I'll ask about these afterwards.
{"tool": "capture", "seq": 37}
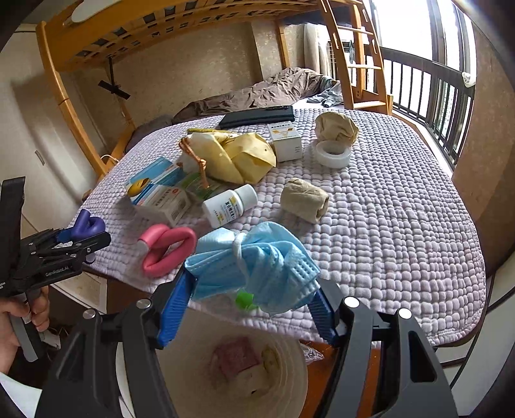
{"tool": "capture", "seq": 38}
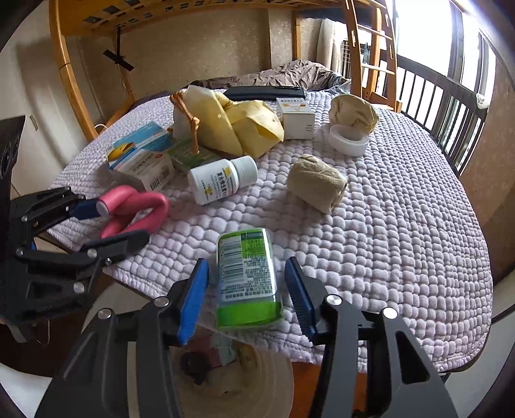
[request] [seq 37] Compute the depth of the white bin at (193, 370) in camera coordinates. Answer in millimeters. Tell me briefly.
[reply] Around 329 millimeters.
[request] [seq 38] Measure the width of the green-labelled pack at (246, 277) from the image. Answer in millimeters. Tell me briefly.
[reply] I'd estimate 32 millimeters.
